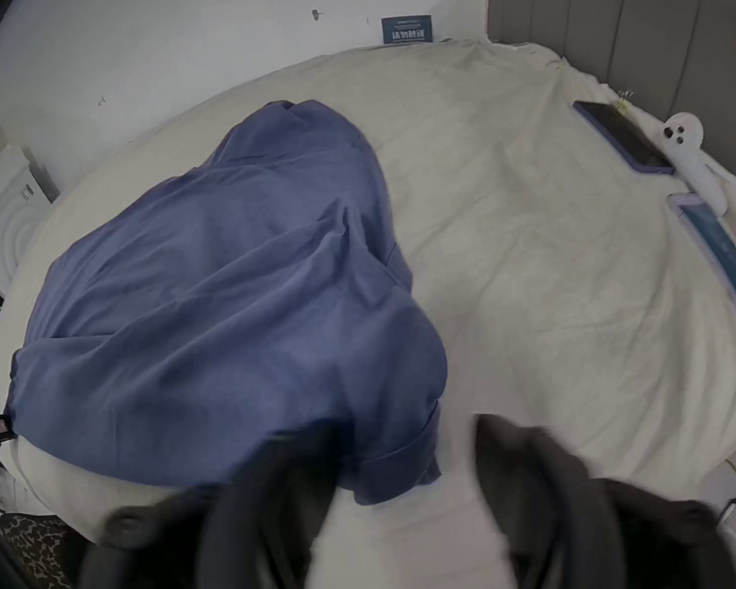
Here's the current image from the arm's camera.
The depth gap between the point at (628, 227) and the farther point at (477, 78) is 19 centimeters.
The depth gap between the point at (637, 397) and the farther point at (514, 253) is 7 centimeters.
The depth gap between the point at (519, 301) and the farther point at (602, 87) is 11 centimeters.
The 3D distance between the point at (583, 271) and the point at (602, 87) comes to 41 centimeters.
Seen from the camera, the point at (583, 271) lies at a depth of 15 centimeters.
